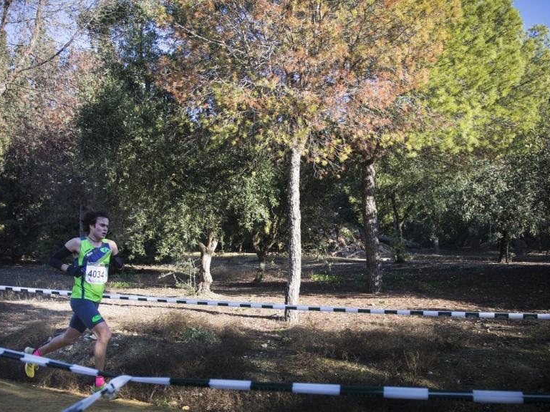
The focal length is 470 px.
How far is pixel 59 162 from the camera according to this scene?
28.4m

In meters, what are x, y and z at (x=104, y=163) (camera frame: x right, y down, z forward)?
(-5.79, -1.44, 15.67)

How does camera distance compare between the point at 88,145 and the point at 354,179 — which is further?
the point at 354,179

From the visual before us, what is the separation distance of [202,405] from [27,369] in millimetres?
2463

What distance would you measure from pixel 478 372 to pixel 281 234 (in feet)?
46.9

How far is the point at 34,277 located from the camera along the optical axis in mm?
25244

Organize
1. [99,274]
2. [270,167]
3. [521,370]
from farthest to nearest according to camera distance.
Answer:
[270,167], [521,370], [99,274]

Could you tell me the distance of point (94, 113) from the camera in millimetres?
15786

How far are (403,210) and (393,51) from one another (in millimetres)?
23257

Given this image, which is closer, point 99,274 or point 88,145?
point 99,274

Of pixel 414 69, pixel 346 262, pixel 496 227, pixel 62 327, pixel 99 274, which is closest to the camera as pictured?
pixel 99 274

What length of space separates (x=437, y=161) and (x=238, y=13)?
9589 mm

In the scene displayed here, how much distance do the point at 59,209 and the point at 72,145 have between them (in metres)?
4.82

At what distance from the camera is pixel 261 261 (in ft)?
72.9

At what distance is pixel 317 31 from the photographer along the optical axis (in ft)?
32.6

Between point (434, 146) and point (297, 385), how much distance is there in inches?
484

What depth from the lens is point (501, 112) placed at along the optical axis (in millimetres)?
14197

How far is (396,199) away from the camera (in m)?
28.9

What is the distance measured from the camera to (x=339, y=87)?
9.84m

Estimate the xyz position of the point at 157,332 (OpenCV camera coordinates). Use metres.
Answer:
(-2.32, 2.51, 9.21)

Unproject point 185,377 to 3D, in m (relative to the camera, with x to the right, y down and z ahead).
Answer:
(-1.31, 2.52, 6.87)

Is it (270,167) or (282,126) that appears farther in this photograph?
(270,167)

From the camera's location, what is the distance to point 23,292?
16.5 meters
